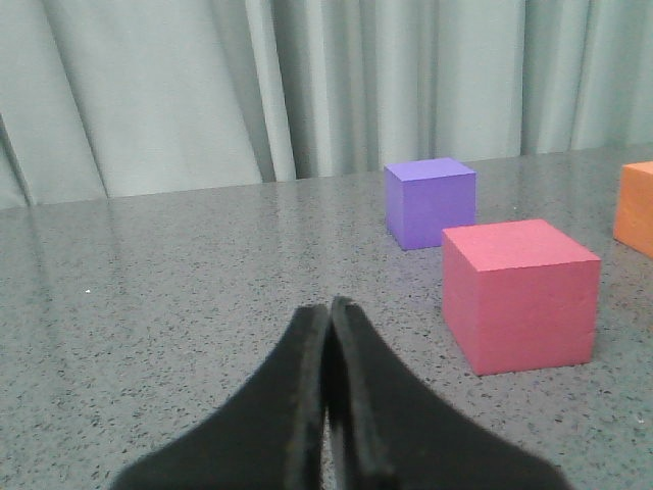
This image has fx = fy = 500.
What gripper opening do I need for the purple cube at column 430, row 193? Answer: 77 millimetres
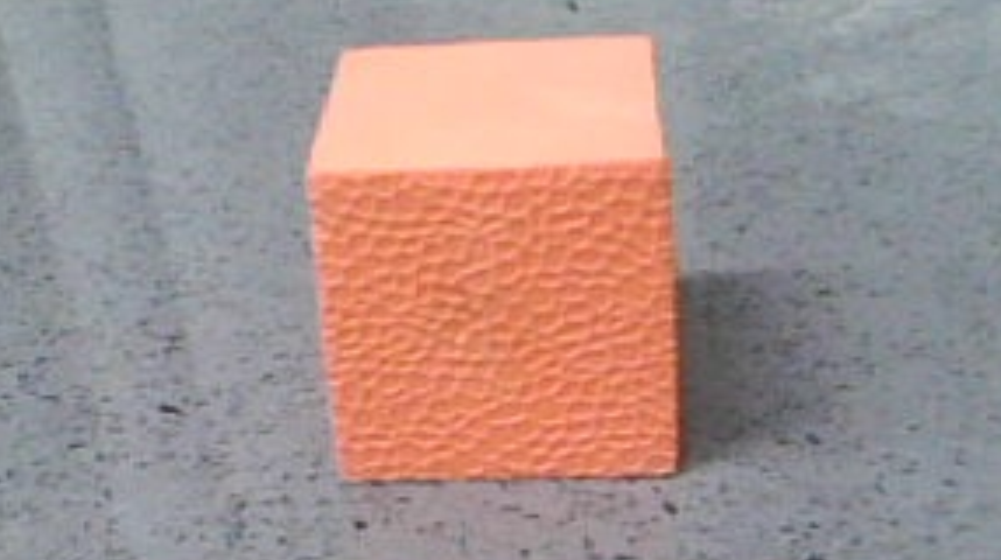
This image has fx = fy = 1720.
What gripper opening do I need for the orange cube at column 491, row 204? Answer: 58 millimetres
